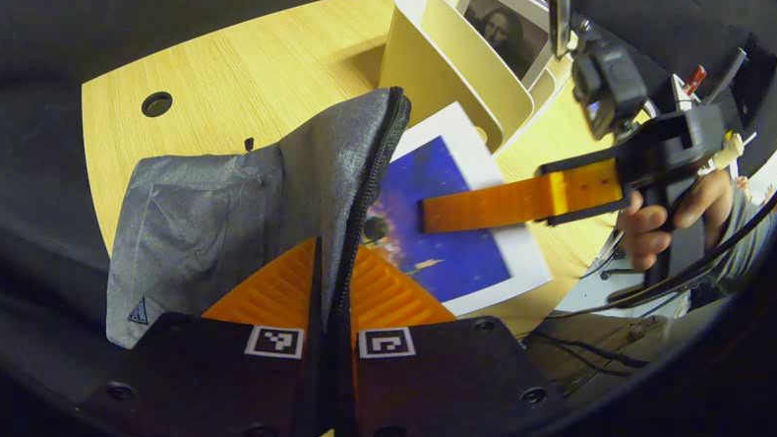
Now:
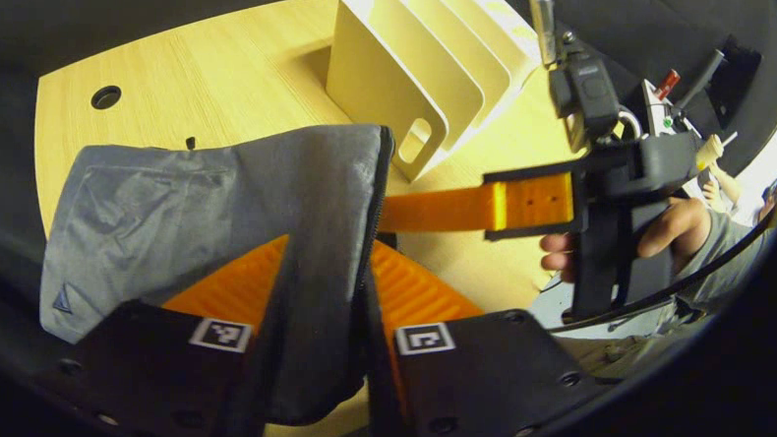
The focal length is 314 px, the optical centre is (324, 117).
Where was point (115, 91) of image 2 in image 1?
[165, 97]
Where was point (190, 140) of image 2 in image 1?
[248, 142]
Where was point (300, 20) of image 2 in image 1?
[346, 20]
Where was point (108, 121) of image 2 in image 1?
[162, 129]
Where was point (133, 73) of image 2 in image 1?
[181, 78]
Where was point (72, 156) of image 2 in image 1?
[128, 165]
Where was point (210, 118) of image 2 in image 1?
[266, 123]
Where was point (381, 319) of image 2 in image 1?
on the gripper
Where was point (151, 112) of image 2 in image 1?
[206, 118]
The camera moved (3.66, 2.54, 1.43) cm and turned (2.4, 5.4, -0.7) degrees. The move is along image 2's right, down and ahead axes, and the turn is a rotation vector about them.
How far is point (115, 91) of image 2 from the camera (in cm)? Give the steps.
Same point in image 1: (165, 97)
Lens distortion: too large to triangulate
Depth ≈ 43.4 cm
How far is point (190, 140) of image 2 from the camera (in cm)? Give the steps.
Same point in image 1: (248, 142)
Lens distortion: too large to triangulate
Depth ≈ 39.5 cm
